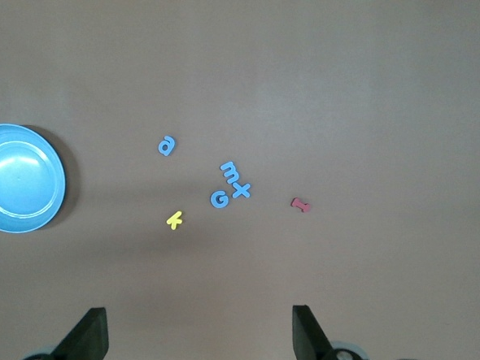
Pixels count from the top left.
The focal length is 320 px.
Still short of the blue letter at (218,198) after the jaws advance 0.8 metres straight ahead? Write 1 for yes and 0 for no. 0
